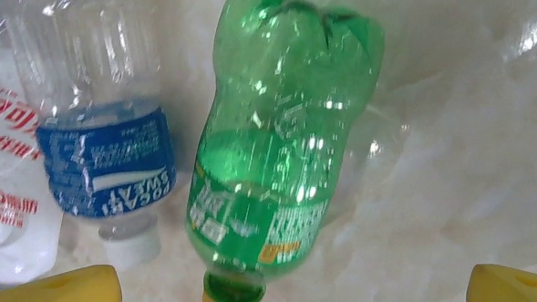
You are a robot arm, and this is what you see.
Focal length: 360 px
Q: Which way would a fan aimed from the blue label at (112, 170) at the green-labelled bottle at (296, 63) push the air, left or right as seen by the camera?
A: right
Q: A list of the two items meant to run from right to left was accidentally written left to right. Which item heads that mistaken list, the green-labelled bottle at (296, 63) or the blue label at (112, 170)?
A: the blue label
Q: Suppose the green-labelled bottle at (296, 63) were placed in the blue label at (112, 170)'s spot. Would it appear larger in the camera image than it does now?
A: no
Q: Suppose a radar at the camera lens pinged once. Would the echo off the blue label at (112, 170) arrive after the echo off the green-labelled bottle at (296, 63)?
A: yes
